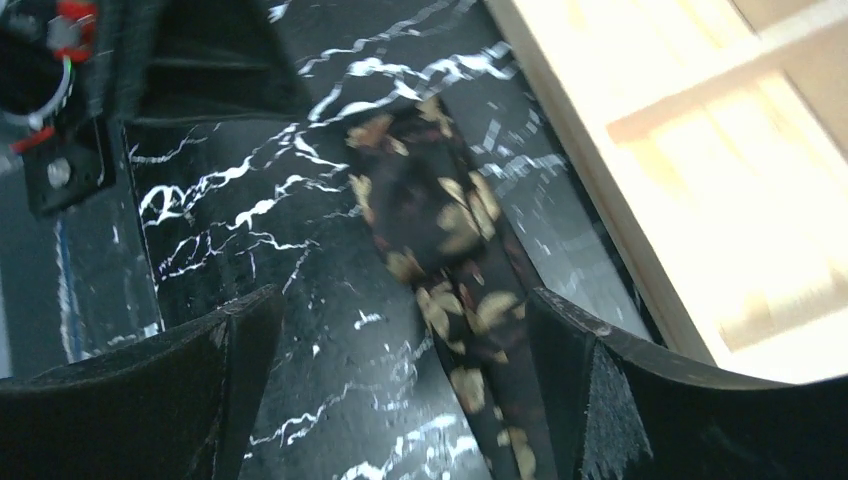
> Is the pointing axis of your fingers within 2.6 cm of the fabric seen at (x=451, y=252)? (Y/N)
N
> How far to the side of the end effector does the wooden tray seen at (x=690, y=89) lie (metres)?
right 0.128 m
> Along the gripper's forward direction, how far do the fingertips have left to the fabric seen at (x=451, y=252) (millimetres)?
43 mm
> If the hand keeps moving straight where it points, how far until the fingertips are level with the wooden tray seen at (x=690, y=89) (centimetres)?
9.2 cm
